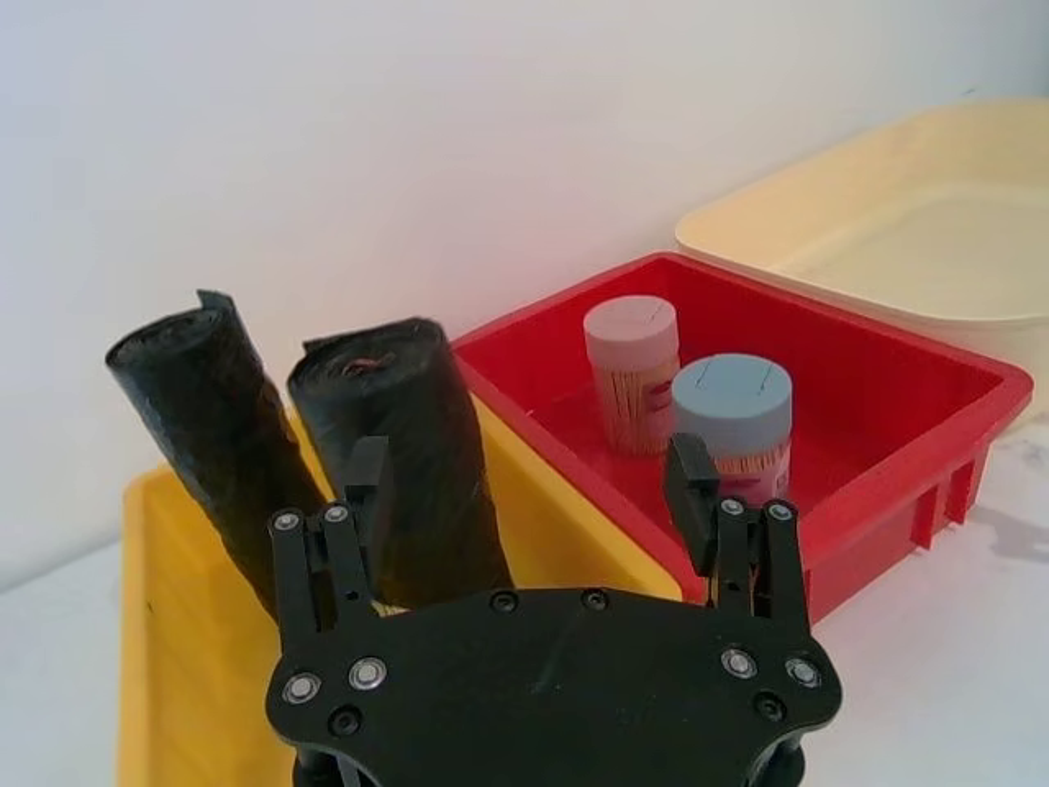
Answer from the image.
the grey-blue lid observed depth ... 26.1 cm
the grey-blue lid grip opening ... 4.5 cm
